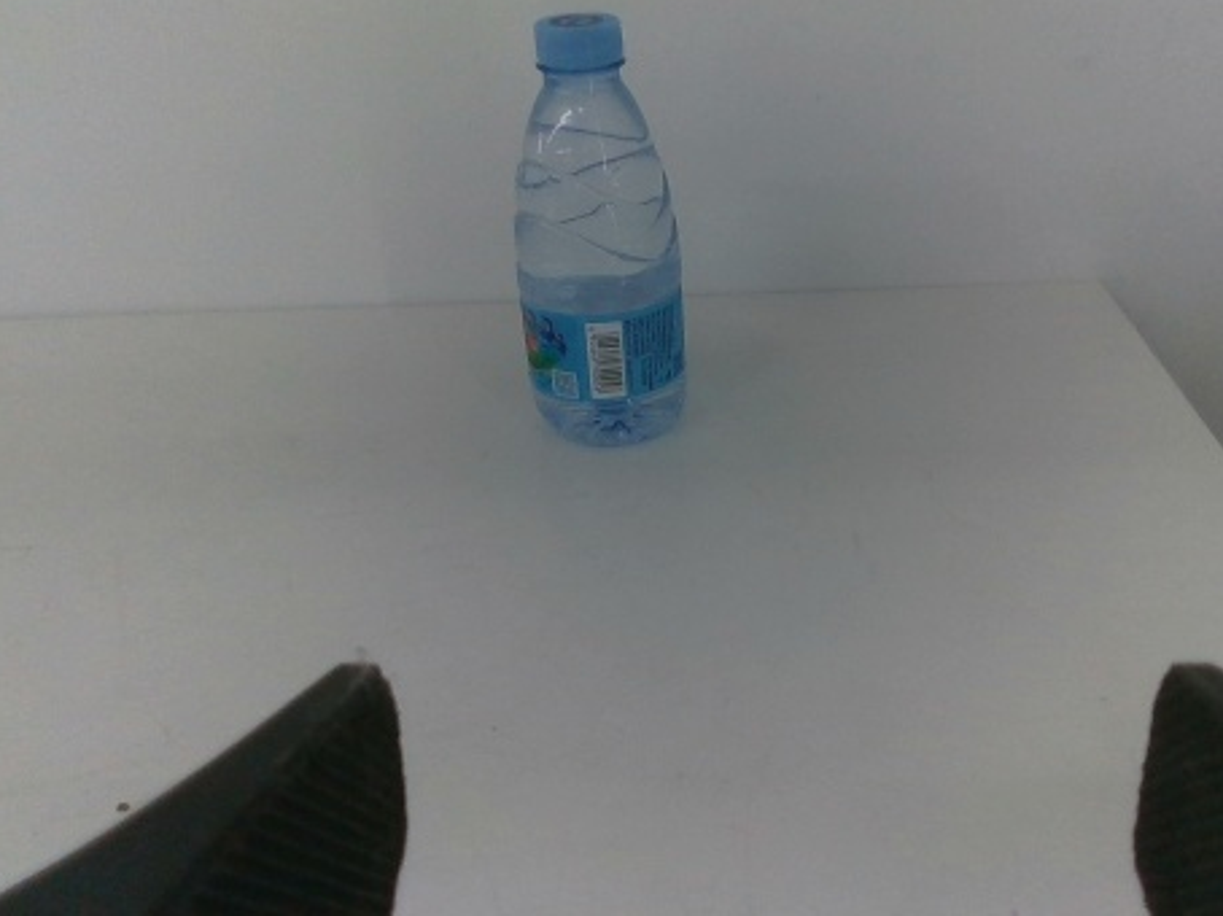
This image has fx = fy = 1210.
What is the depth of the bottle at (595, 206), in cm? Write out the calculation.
Physical span ≈ 16.6 cm
Endpoints: (583, 13), (610, 443)
Span in the image = √((610 - 583)² + (443 - 13)²) = 431 px
Depth = focal length · physical span / span in the image = 1210 · 16.6 / 431 = 46.6 cm
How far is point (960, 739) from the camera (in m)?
0.35
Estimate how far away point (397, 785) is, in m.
0.12
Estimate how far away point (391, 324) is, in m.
0.62
